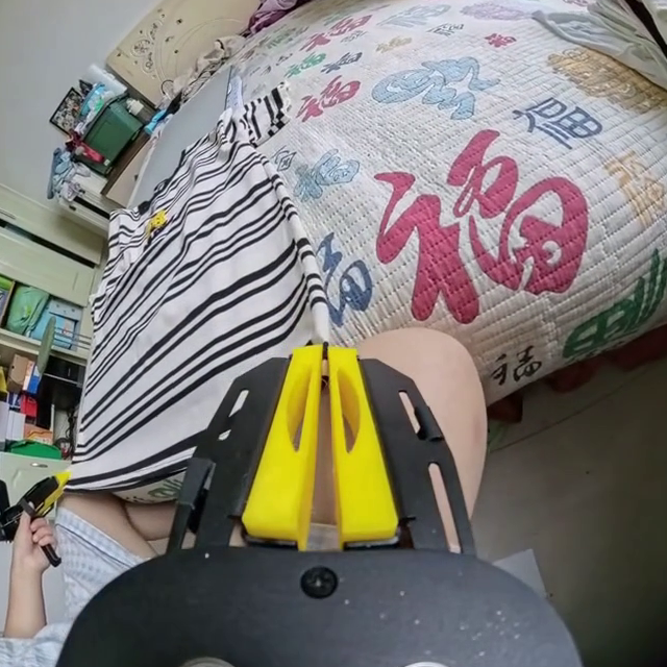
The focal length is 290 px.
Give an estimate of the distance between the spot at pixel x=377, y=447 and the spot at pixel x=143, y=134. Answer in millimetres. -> 2124 millimetres.
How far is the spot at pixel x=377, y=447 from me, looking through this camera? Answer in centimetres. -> 7.5 centimetres.
